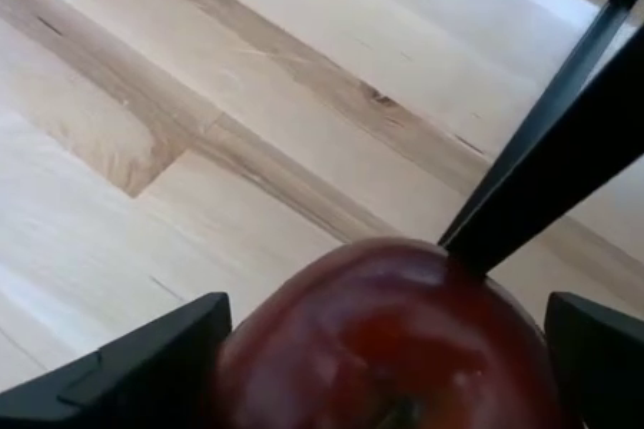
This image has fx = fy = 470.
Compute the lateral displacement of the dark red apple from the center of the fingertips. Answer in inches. Left: 0.2 inches
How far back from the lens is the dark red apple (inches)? 2.8 inches
